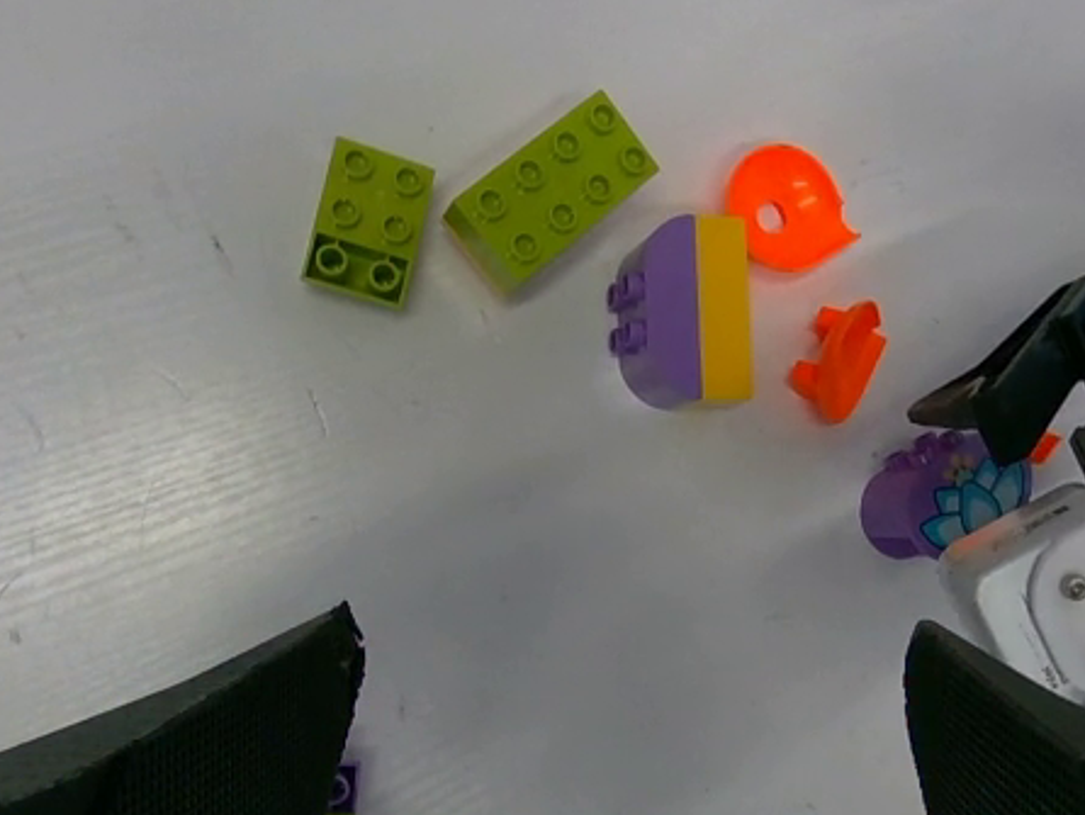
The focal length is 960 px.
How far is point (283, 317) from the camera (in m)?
0.307
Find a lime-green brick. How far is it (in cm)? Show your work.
Position in the image: (551, 193)
Endpoints: (469, 256), (634, 131)
Apparent size = √((634 - 469)² + (256 - 131)²) = 207 px
Real size ≈ 6.8 cm
Distance from the camera = focal length × real size / apparent size = 960 × 6.8 / 207 = 31.5 cm
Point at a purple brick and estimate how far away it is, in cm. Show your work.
Position in the image: (653, 298)
Endpoints: (650, 236), (657, 406)
Apparent size = √((657 - 650)² + (406 - 236)²) = 170 px
Real size ≈ 5.8 cm
Distance from the camera = focal length × real size / apparent size = 960 × 5.8 / 170 = 32.8 cm
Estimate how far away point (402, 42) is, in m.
0.320
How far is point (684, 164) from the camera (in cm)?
35.6
